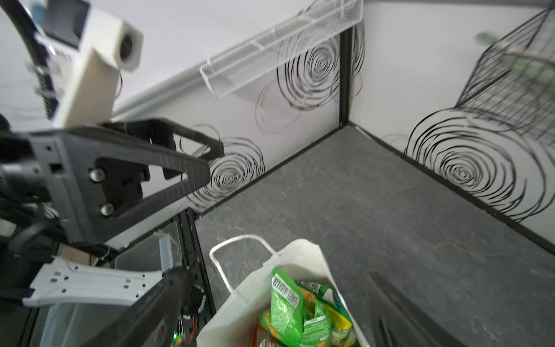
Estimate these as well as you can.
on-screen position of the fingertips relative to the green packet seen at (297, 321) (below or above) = above
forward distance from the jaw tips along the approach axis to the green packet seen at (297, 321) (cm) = 9.4
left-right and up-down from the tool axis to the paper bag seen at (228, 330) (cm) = 6.9 left, 25.2 down
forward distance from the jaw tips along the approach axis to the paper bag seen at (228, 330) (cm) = 10.5
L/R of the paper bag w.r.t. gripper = left
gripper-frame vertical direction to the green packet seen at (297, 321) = down
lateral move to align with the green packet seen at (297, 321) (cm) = 3.5 right
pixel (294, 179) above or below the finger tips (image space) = above
